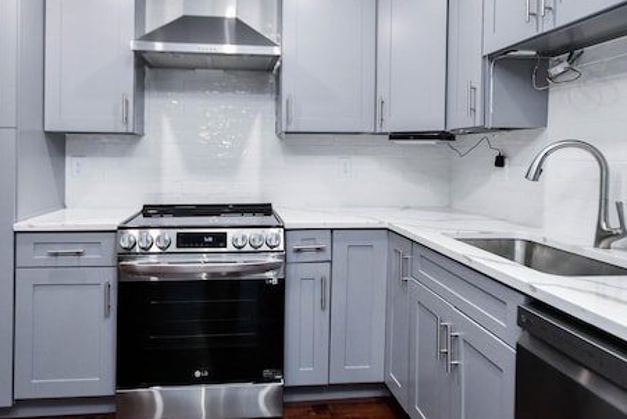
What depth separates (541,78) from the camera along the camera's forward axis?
93.3 inches

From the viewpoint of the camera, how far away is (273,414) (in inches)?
94.0

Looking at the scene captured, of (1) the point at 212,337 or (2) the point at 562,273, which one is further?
(1) the point at 212,337

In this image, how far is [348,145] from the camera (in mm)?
3197

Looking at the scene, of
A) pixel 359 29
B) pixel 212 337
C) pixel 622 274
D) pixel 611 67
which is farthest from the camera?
pixel 359 29

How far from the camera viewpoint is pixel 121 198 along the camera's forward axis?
9.63 feet

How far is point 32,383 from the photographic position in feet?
7.34

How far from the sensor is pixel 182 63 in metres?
2.84

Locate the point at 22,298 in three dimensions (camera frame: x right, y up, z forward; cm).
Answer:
(-133, -41, 221)

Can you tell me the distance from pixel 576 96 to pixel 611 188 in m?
0.44

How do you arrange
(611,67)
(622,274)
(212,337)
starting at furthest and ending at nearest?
1. (212,337)
2. (611,67)
3. (622,274)

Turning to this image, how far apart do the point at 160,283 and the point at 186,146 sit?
1026 millimetres

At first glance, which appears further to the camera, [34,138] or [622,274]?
[34,138]

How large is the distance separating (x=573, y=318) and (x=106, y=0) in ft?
8.22

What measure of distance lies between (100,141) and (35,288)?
1024 millimetres

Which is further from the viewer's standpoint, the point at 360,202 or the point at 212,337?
the point at 360,202

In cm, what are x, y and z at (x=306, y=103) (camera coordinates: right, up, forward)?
(-4, 57, 278)

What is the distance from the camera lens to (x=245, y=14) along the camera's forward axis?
3044 mm

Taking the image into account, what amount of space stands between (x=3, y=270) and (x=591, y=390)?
7.41 ft

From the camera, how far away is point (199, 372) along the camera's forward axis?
7.66ft

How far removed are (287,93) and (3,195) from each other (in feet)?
4.86

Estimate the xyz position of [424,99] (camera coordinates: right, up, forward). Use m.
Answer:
(0.57, 0.57, 2.70)

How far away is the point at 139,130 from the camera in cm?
281
